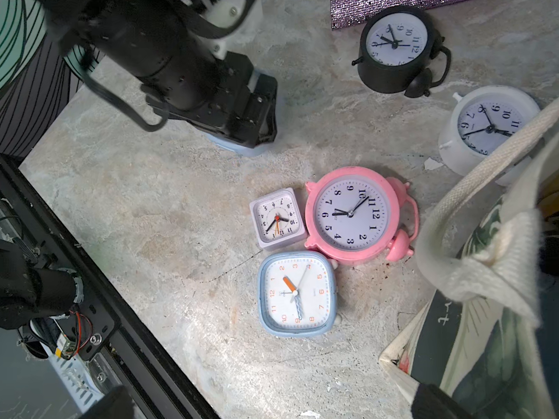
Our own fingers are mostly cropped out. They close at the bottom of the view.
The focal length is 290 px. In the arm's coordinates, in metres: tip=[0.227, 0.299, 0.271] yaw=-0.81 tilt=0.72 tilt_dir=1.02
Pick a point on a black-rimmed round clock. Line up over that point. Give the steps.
Black-rimmed round clock: pixel (400, 41)
Going straight down, the gripper lands at: (315, 337)
Offset right in the picture ≈ 0.115 m
Offset up in the picture ≈ 0.334 m
Picture right, in the arm's axes = (cos(yaw), sin(yaw)) = (cos(-0.81), sin(-0.81)) = (0.689, -0.724)
Picture up, in the arm's axes = (-sin(yaw), cos(yaw)) = (0.724, 0.689)
Move = offset right × picture right + offset up × picture up = 0.115 × (0.689, -0.724) + 0.334 × (0.724, 0.689) = (0.321, 0.147) m
Goal = tip + move = (0.227, 0.299) + (0.321, 0.147) = (0.548, 0.446) m
Distance to move = √(0.321² + 0.147²) = 0.353 m
Lined up already (within 0.02 m)? 0.353 ≥ 0.02, so no
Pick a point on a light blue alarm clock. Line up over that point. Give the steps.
Light blue alarm clock: pixel (296, 276)
Going straight down, the gripper lands at: (315, 337)
Offset right in the picture ≈ -0.021 m
Offset up in the picture ≈ 0.065 m
Picture right, in the arm's axes = (cos(yaw), sin(yaw)) = (cos(-0.81), sin(-0.81)) = (0.689, -0.724)
Picture up, in the arm's axes = (-sin(yaw), cos(yaw)) = (0.724, 0.689)
Move = offset right × picture right + offset up × picture up = -0.021 × (0.689, -0.724) + 0.065 × (0.724, 0.689) = (0.033, 0.060) m
Goal = tip + move = (0.227, 0.299) + (0.033, 0.060) = (0.260, 0.359) m
Distance to move = √(0.033² + 0.060²) = 0.068 m
Lined up already (within 0.02 m)? 0.068 ≥ 0.02, so no
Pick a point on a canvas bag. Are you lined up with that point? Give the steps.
Canvas bag: pixel (493, 274)
Going straight down, the gripper lands at: (315, 337)
Offset right in the picture ≈ 0.080 m
Offset up in the picture ≈ 0.040 m
Picture right, in the arm's axes = (cos(yaw), sin(yaw)) = (cos(-0.81), sin(-0.81)) = (0.689, -0.724)
Picture up, in the arm's axes = (-sin(yaw), cos(yaw)) = (0.724, 0.689)
Move = offset right × picture right + offset up × picture up = 0.080 × (0.689, -0.724) + 0.040 × (0.724, 0.689) = (0.084, -0.030) m
Goal = tip + move = (0.227, 0.299) + (0.084, -0.030) = (0.311, 0.269) m
Distance to move = √(0.084² + (-0.030)²) = 0.089 m
Lined up (within 0.02 m)? 0.089 ≥ 0.02, so no
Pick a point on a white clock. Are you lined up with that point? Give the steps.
White clock: pixel (491, 113)
Going straight down, the gripper lands at: (315, 337)
Offset right in the picture ≈ 0.200 m
Offset up in the picture ≈ 0.229 m
Picture right, in the arm's axes = (cos(yaw), sin(yaw)) = (cos(-0.81), sin(-0.81)) = (0.689, -0.724)
Picture up, in the arm's axes = (-sin(yaw), cos(yaw)) = (0.724, 0.689)
Move = offset right × picture right + offset up × picture up = 0.200 × (0.689, -0.724) + 0.229 × (0.724, 0.689) = (0.304, 0.013) m
Goal = tip + move = (0.227, 0.299) + (0.304, 0.013) = (0.531, 0.312) m
Distance to move = √(0.304² + 0.013²) = 0.304 m
Lined up (within 0.02 m)? 0.304 ≥ 0.02, so no
